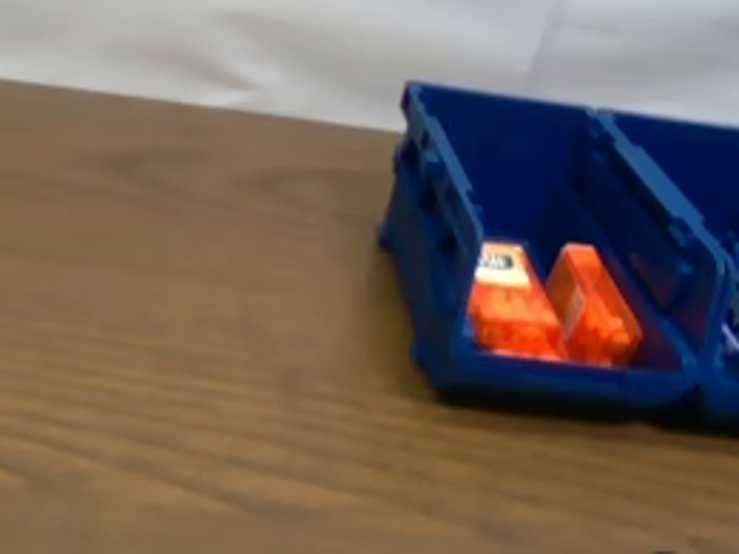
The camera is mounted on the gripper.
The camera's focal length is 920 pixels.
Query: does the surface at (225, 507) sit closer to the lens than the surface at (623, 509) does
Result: Yep
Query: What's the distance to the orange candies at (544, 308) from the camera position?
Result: 42.1 centimeters
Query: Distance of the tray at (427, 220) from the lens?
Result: 41.6 centimeters
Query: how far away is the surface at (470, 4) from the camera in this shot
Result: 57.7 centimeters
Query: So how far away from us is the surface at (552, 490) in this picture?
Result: 37.1 centimeters
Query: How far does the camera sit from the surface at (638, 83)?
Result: 62.4 centimeters
